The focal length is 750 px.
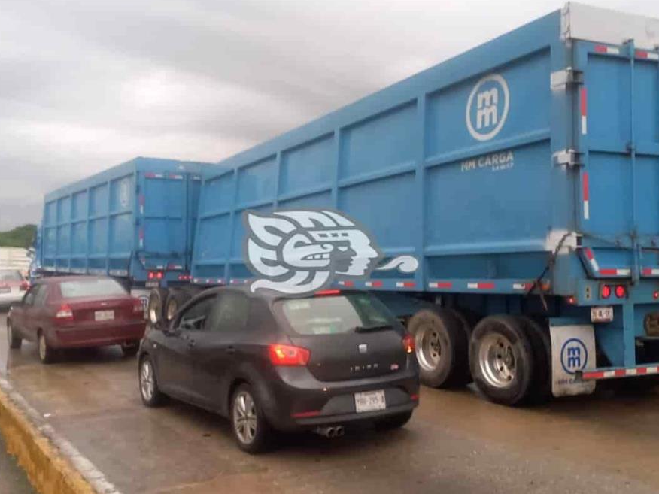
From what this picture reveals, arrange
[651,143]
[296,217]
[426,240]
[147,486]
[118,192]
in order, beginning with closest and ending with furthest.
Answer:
1. [147,486]
2. [651,143]
3. [426,240]
4. [296,217]
5. [118,192]

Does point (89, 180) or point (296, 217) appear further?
point (89, 180)

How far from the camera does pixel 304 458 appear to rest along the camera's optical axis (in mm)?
6045

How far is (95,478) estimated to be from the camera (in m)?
5.28

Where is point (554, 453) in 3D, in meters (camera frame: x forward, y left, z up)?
(6.08, -1.82, -1.67)

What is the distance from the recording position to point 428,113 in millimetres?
9096

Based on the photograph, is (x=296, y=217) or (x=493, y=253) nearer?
(x=493, y=253)

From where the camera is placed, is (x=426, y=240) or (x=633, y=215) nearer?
(x=633, y=215)

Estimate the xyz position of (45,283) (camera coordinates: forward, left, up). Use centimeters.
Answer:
(1225, 462, -60)

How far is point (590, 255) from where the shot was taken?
7125 millimetres

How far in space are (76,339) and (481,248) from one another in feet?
20.9

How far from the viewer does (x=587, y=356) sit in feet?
24.4

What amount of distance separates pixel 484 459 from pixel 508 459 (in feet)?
0.63

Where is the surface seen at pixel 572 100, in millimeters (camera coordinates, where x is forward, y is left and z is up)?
(7177, -2308, 1396)

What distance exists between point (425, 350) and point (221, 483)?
14.7ft

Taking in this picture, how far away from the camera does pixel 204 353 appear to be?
22.4ft

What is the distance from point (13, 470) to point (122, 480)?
40.9 inches

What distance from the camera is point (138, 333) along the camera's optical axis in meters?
11.9

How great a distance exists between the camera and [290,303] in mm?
6286

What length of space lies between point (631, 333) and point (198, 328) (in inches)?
165

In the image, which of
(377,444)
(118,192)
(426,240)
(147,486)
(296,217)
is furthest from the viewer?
(118,192)

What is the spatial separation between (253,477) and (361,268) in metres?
5.27

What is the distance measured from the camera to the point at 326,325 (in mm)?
6188
